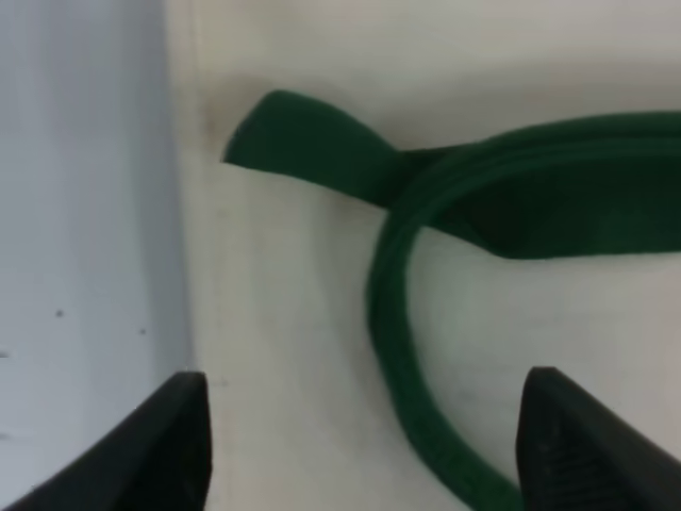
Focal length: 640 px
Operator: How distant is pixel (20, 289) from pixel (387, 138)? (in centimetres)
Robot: 15.9 cm
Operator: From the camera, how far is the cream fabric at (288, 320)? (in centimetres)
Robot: 25.1 cm
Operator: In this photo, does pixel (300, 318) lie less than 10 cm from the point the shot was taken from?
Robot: nope
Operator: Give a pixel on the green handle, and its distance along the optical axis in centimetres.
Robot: (389, 295), 24.2 cm
